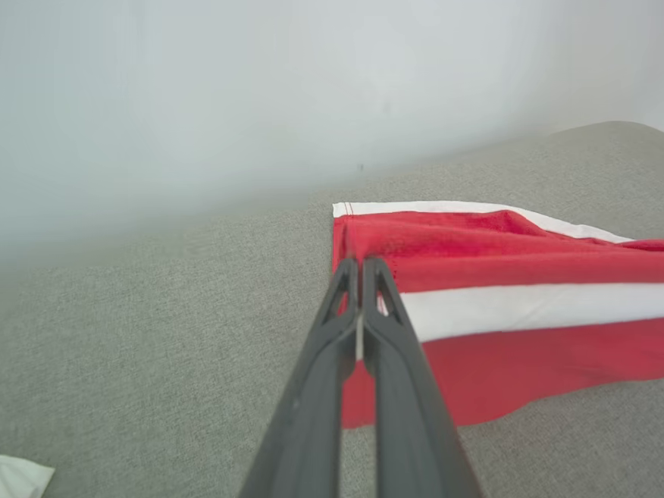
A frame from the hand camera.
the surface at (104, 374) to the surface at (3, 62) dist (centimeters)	27.4
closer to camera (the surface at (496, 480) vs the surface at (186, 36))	surface at (496, 480)
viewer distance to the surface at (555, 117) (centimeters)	61.9
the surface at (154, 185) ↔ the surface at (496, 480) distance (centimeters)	42.8
